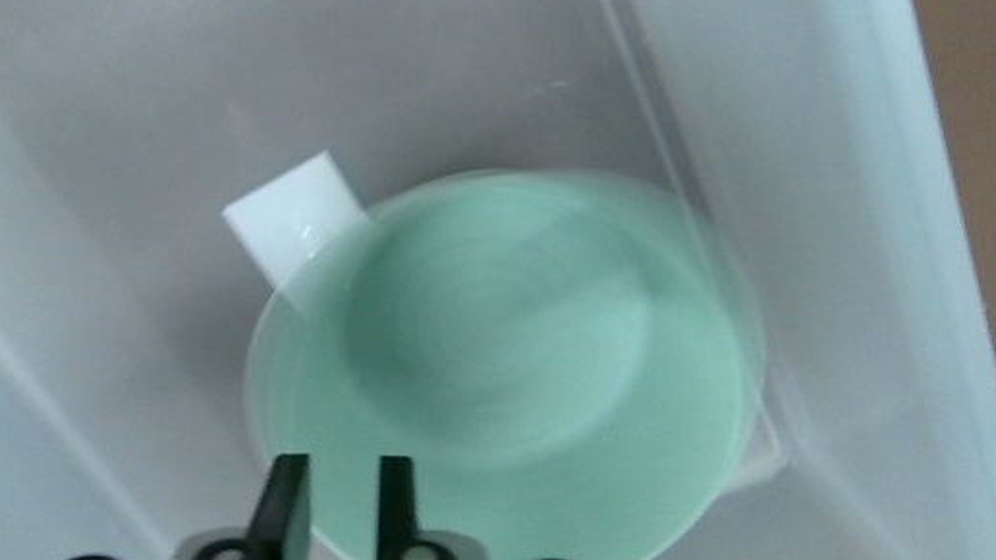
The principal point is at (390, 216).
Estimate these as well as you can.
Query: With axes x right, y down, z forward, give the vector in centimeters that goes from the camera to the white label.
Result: (-2.8, 0.1, 21.7)
